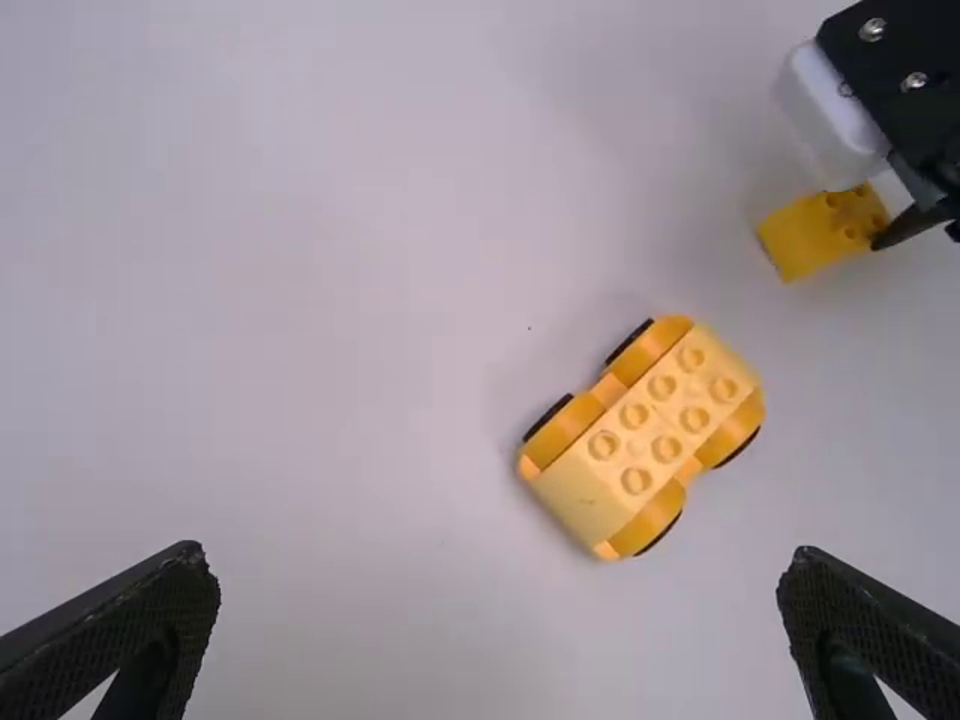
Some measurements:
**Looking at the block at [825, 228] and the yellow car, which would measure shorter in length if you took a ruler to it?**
the block

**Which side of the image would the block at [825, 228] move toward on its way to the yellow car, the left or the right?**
left

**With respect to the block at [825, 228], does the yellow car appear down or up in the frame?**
down

